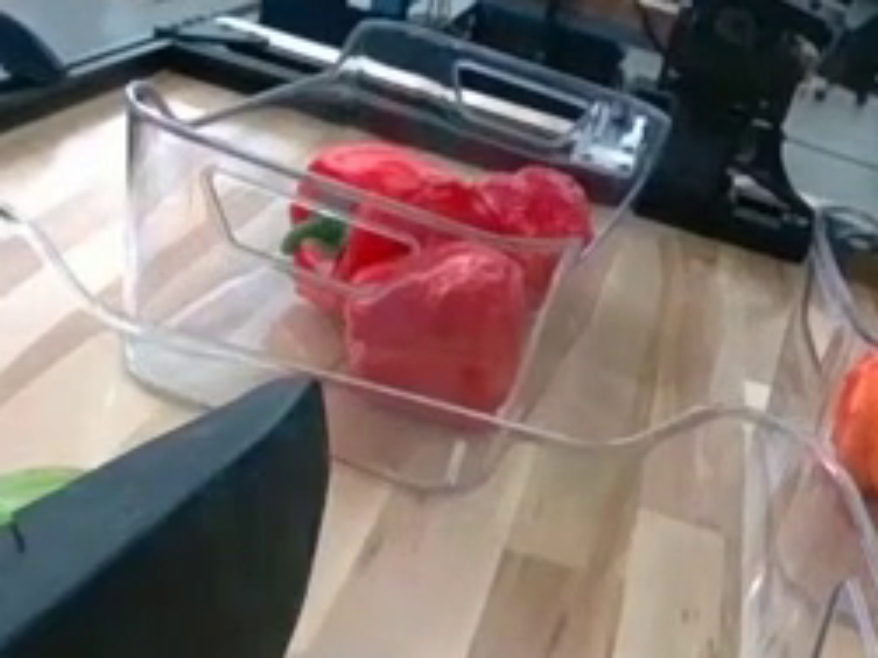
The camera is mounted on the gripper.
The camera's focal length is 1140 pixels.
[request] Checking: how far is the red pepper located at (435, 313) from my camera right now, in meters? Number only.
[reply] 0.429
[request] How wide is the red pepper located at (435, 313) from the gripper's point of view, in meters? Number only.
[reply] 0.067
